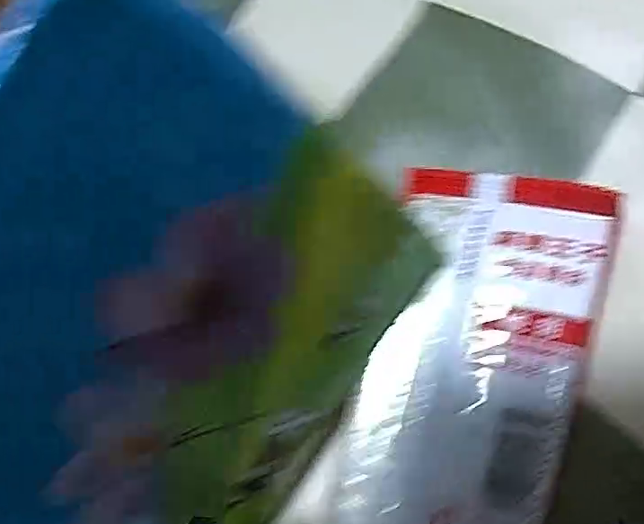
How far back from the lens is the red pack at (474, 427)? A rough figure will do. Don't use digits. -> thirteen centimetres
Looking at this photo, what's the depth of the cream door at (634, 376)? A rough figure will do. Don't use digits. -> cream door not visible
